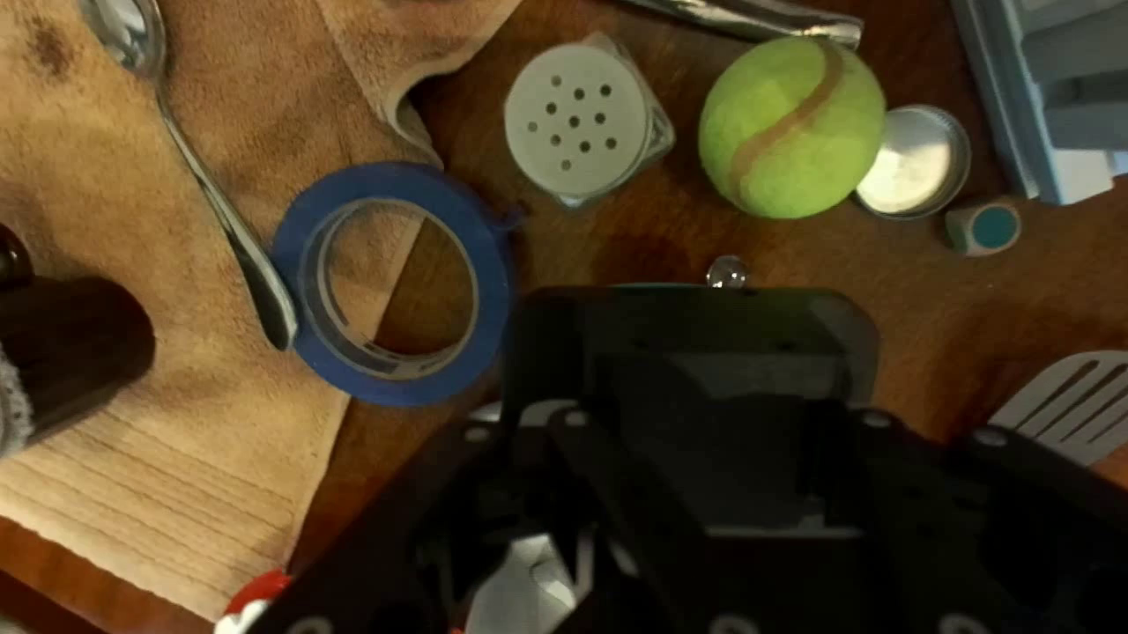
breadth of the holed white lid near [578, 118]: 3.9 cm
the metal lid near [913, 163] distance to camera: 26.0 cm
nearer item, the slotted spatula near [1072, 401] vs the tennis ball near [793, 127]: the tennis ball
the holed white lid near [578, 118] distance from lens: 17.7 cm
